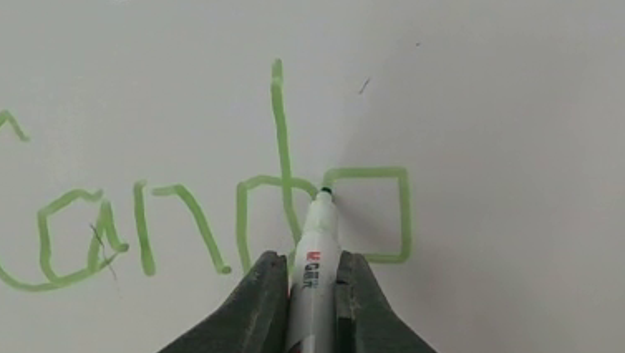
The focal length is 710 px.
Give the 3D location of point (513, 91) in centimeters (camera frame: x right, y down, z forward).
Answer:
(4.6, -2.0, 16.2)

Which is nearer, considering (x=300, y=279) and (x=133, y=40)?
(x=300, y=279)

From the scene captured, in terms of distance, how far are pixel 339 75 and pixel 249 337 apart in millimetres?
86

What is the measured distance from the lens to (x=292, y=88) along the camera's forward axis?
17.6 cm

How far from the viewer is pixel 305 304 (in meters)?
0.124

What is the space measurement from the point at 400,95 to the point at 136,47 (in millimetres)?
65

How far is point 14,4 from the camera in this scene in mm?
174

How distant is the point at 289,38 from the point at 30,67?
2.60 inches

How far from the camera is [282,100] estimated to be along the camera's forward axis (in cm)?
17.8

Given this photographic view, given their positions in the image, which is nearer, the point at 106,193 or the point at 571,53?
the point at 571,53

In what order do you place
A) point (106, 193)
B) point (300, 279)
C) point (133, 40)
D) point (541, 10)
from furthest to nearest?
1. point (106, 193)
2. point (133, 40)
3. point (541, 10)
4. point (300, 279)

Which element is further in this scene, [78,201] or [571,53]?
[78,201]

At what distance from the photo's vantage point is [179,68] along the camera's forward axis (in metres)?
0.178

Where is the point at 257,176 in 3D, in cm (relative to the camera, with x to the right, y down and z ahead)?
(-1.4, 0.0, 19.1)

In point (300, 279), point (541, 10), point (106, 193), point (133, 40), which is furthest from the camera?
point (106, 193)

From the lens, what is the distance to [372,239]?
18.7cm

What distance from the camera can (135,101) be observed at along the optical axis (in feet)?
0.602

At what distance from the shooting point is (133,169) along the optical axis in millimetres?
193

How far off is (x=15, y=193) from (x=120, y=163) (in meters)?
0.031

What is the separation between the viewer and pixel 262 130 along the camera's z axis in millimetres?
184

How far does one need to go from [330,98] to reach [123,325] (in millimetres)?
96

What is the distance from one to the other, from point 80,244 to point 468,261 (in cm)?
10.8

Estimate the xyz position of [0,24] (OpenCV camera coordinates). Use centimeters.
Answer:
(-7.6, -3.7, 17.7)
